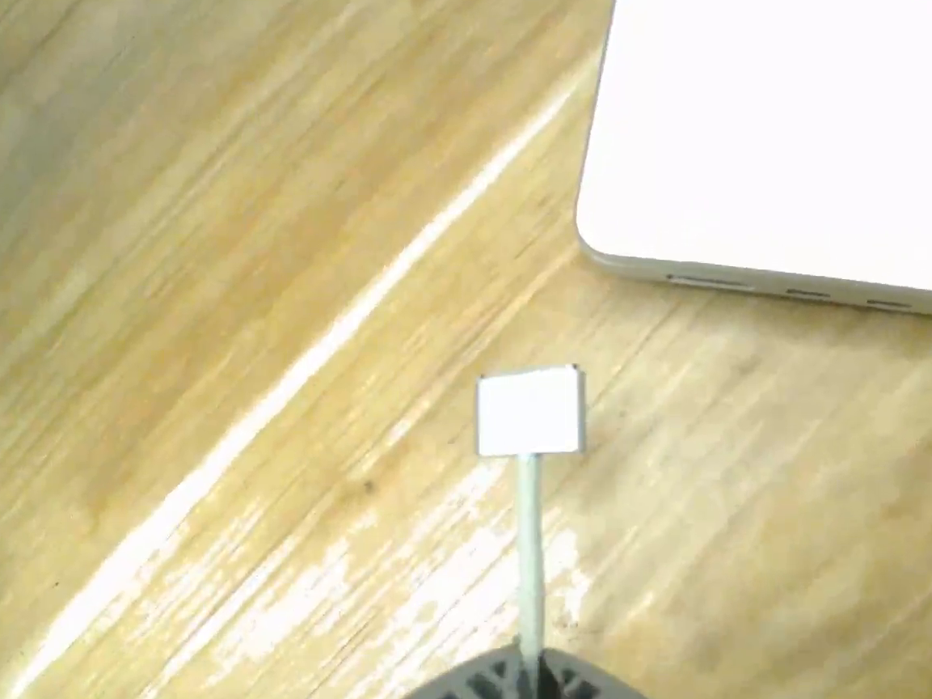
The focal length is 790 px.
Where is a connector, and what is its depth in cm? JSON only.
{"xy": [529, 413], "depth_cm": 12.0}
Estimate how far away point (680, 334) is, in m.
0.160
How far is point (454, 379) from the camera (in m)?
0.168
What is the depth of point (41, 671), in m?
0.177
